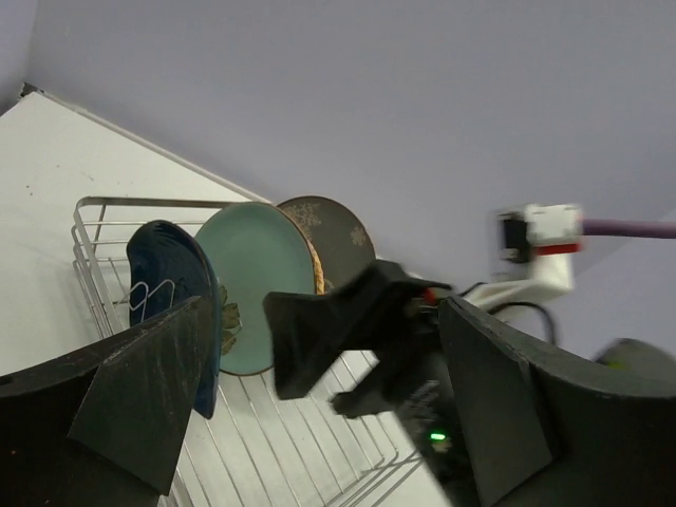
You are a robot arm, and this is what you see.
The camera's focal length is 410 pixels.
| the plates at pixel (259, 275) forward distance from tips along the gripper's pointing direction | 21.0 cm. |
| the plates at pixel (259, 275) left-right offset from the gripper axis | Left by 8.9 cm. |
